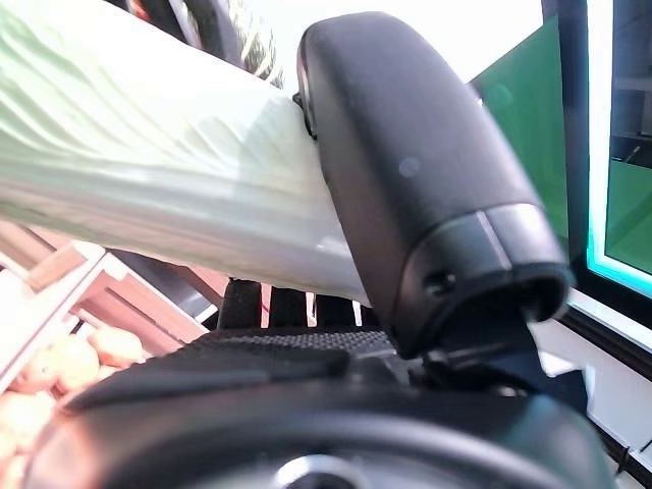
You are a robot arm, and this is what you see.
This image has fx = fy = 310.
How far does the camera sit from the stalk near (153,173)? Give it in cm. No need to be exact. 9 centimetres.
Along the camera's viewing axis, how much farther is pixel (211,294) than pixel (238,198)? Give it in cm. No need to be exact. 42 centimetres.
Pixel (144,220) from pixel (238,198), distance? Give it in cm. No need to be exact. 3 centimetres.
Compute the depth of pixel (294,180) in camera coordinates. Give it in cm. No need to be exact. 9 centimetres.
